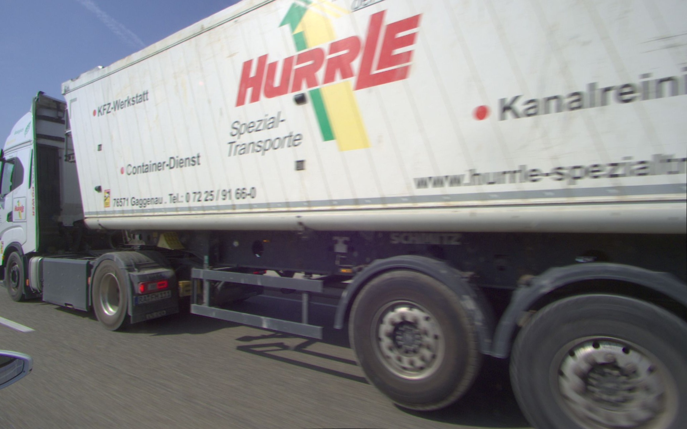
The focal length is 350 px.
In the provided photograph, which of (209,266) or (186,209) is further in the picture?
(209,266)

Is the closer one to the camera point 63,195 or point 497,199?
point 497,199

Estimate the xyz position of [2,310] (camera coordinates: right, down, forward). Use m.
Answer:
(-6.07, 1.52, 6.24)

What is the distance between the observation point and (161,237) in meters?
6.11

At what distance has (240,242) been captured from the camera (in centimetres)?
450

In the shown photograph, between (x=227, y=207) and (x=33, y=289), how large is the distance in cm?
551

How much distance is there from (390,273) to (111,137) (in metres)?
4.54

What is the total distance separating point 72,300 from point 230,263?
112 inches

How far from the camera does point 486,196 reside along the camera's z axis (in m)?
2.30

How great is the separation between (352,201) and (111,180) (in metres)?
4.06

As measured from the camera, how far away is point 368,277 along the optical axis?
336cm

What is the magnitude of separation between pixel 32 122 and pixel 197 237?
5270mm

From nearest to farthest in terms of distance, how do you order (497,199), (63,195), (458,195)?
(458,195), (497,199), (63,195)

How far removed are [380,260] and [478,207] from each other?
975 mm

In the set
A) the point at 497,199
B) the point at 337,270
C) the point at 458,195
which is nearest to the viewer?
the point at 458,195

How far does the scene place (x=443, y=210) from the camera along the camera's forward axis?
116 inches

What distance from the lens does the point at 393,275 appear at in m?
3.22

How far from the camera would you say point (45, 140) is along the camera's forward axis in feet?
21.5

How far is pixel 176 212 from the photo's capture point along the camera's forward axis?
14.1ft

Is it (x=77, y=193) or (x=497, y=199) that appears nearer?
(x=497, y=199)

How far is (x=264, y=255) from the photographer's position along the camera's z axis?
413cm

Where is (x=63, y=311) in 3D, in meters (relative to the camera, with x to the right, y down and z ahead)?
(-4.94, 1.53, 6.18)

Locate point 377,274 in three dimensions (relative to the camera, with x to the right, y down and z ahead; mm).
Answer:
(319, 488, 3351)
